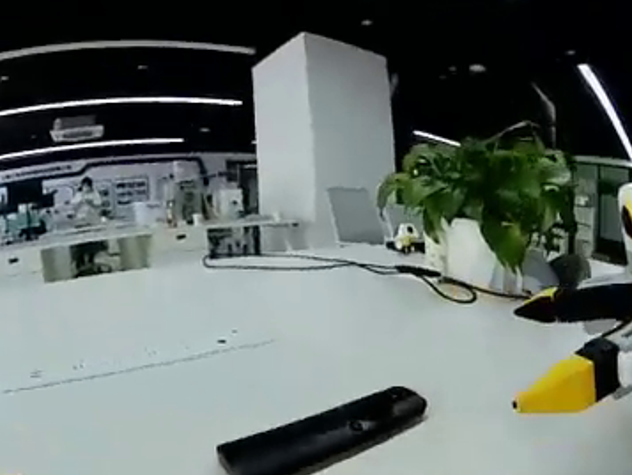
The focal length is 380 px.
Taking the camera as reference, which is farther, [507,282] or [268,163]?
[268,163]

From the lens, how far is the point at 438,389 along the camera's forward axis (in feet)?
0.952

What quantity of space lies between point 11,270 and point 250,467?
1.998 m

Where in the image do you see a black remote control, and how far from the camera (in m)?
(323, 436), 0.208 m

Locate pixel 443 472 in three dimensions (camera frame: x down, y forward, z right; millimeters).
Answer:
(135, 185, 85)

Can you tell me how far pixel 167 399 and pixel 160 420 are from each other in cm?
3.2

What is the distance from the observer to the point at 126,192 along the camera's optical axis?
13.691 ft

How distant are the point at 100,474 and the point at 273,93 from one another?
3.293 m

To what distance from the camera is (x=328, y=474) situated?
186 millimetres

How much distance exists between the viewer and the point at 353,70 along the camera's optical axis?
9.853ft

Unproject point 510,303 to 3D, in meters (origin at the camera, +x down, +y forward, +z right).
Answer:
(0.094, 0.552, 0.326)

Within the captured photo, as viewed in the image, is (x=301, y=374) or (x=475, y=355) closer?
(x=301, y=374)

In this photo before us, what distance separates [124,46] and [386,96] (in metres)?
2.402

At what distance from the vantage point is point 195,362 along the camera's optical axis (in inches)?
12.81

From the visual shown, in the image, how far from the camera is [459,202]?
0.624 meters

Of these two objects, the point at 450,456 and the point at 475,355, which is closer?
the point at 450,456

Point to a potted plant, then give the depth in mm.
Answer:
(484,201), 610 mm

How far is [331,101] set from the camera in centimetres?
290.0

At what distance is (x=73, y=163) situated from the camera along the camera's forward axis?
3.977 metres
